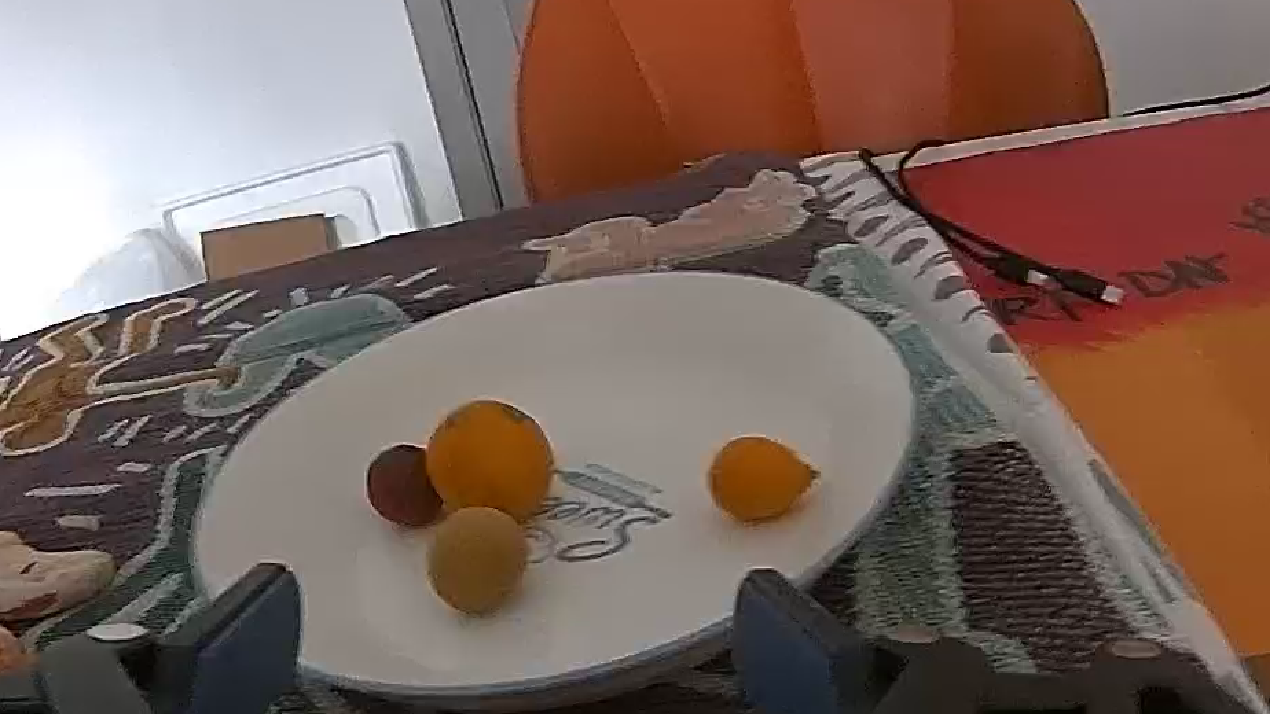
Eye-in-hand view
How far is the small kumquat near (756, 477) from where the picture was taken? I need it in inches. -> About 10.5 in
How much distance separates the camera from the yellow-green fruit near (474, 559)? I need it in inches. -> About 10.3 in
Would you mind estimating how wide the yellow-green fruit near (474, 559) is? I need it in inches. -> About 1.0 in
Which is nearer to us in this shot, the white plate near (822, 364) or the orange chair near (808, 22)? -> The white plate
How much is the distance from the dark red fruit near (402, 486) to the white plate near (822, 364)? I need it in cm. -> About 13.3 cm
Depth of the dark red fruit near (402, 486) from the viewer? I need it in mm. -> About 312 mm
